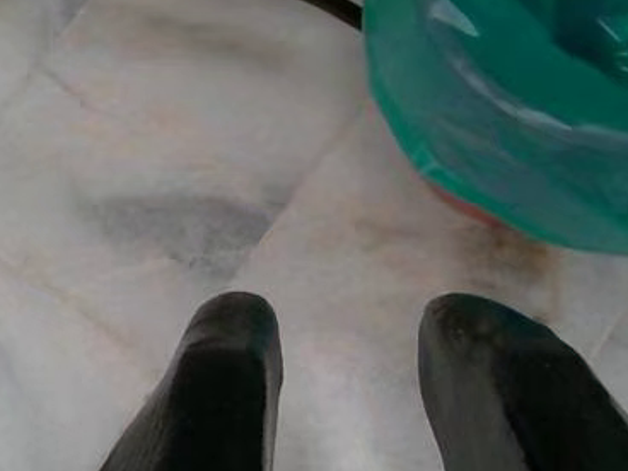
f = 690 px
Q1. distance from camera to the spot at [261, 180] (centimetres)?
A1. The spot at [261, 180] sits about 71.1 centimetres away.

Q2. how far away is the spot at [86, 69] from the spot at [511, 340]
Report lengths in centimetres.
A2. Looks like 75.2 centimetres.

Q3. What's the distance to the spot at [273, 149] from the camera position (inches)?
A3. The spot at [273, 149] sits about 28.4 inches away.

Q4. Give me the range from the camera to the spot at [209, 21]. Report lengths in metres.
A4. About 0.768 metres from the camera.

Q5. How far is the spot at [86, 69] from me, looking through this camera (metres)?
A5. Estimated at 0.751 metres.

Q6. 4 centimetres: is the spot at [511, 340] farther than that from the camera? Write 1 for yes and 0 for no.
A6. 1

